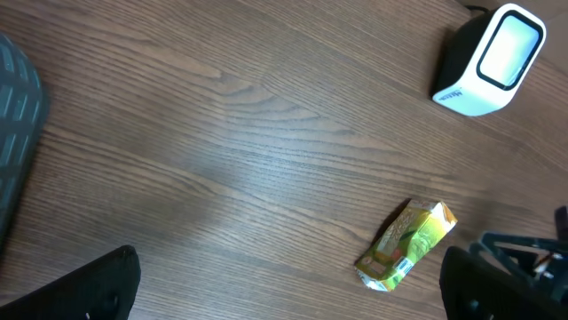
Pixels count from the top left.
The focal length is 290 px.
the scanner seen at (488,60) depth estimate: 36.5 cm
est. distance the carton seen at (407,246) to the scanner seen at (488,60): 25.8 cm
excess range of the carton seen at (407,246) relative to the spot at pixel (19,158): 8.6 cm
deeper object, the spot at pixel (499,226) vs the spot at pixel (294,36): the spot at pixel (499,226)
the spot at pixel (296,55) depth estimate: 36.5 cm
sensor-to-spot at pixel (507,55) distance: 36.9 cm
